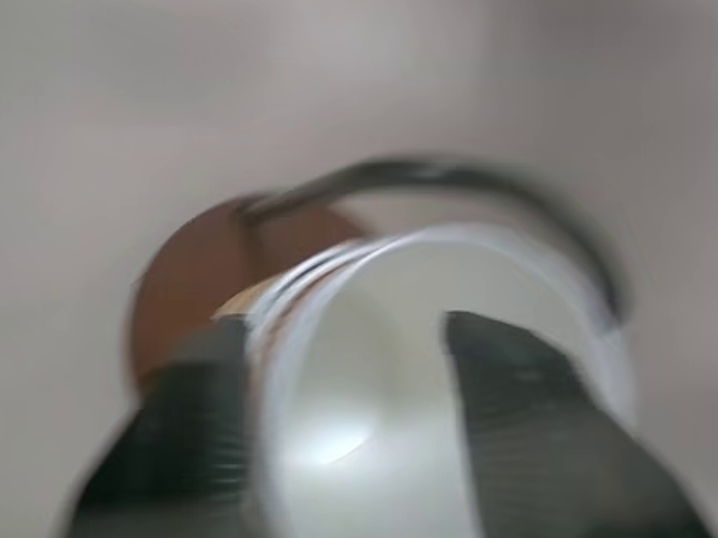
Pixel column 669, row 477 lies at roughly 2.6 inches from the camera.
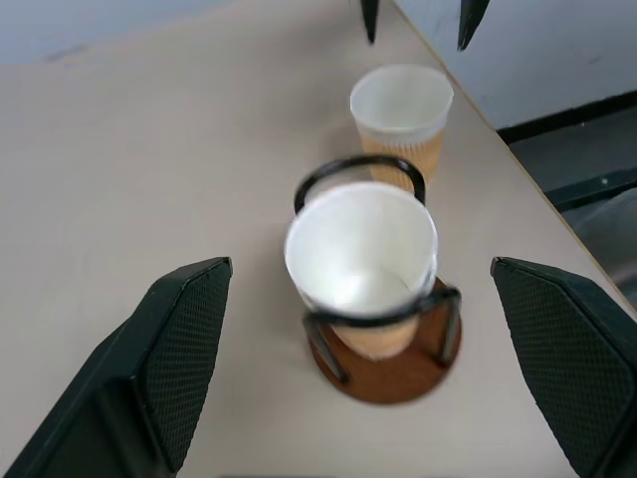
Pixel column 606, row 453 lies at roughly 2.5 inches from the camera.
